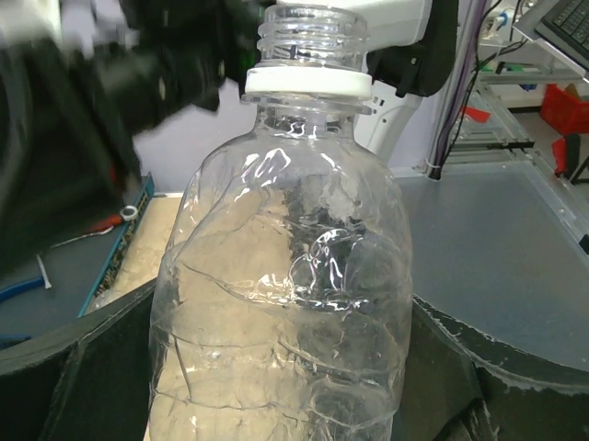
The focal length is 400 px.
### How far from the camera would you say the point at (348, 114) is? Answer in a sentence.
By my estimate, the point at (348, 114) is 3.8 in from the camera.

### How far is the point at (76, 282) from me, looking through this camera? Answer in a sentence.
The point at (76, 282) lies at roughly 25.1 in from the camera.

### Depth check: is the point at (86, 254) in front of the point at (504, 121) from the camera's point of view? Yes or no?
Yes

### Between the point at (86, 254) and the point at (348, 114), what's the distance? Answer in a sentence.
The Euclidean distance from the point at (86, 254) to the point at (348, 114) measures 27.5 in.

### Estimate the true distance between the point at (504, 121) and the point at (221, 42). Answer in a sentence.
The direct distance between the point at (504, 121) and the point at (221, 42) works out to 39.9 in.

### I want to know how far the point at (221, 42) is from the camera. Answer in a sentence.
The point at (221, 42) sits 11.4 in from the camera.

